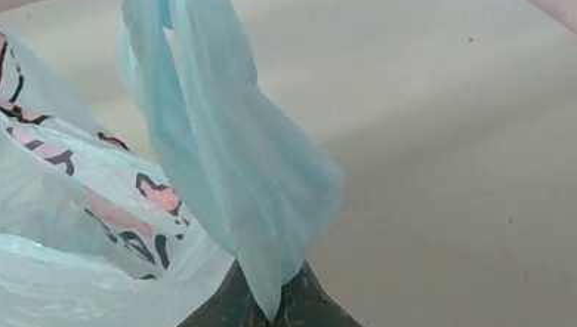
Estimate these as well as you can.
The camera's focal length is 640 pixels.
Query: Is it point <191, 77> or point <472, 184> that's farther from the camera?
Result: Point <472, 184> is the farther one.
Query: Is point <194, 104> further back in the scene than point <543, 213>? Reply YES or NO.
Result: NO
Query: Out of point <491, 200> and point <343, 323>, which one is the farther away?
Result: Point <491, 200> is further away.
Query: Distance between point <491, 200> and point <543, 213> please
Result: Around 0.044 meters, point to point.
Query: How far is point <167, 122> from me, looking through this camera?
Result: About 0.094 meters.
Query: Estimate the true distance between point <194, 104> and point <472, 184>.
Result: The distance is about 0.516 meters.
